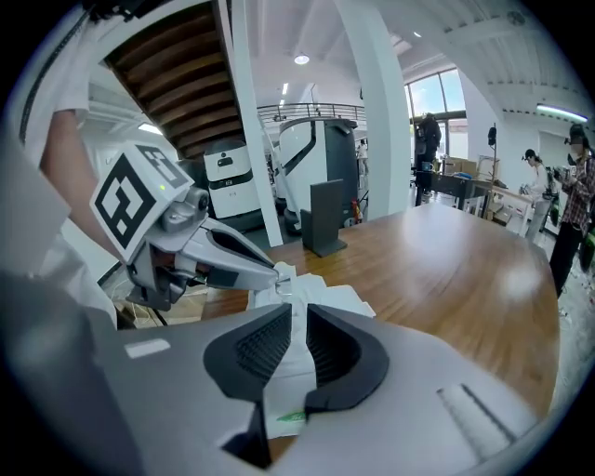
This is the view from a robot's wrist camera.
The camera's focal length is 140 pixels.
Please compute the straight-line distance between the point at 263,193 and the point at 382,266.
A. 48 centimeters B. 140 centimeters C. 82 centimeters D. 239 centimeters
C
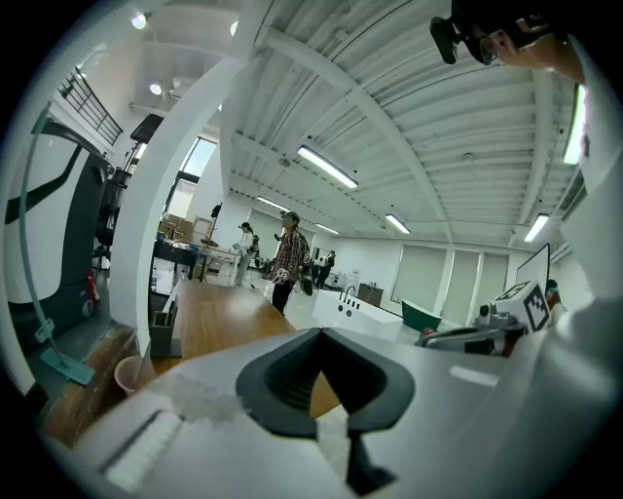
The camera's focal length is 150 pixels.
Please compute the straight-line distance between the point at 289,123 and the point at 215,322.
A. 53 centimeters B. 246 centimeters C. 115 centimeters
B
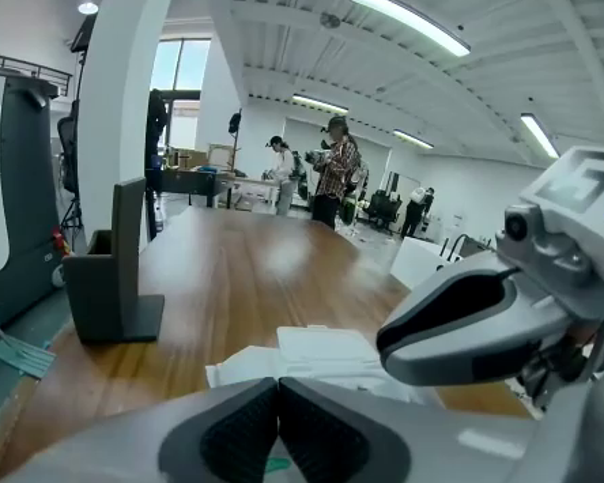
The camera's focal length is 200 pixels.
Please compute the straight-line distance between the point at 114,308 and the point at 128,406.
A. 13 centimeters B. 20 centimeters C. 6 centimeters D. 9 centimeters
D
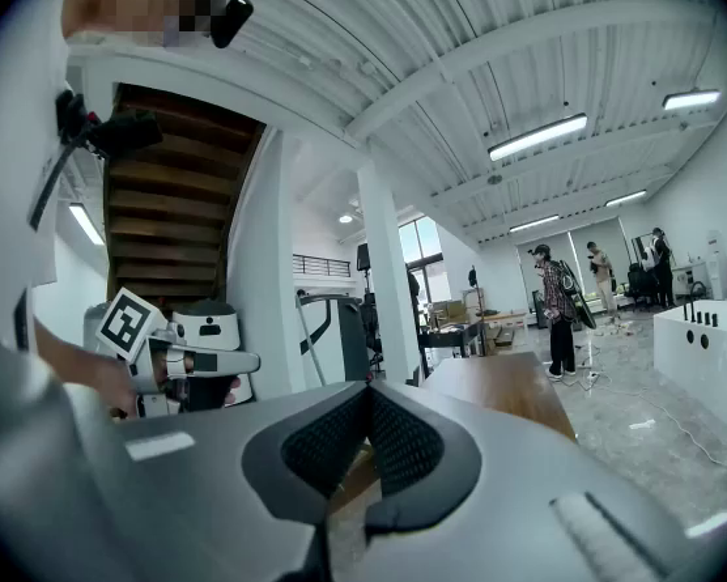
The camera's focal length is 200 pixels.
Please compute the straight-line distance between the point at 307,185 and the point at 487,263.
A. 136 centimeters B. 1265 centimeters C. 602 centimeters D. 286 centimeters
C
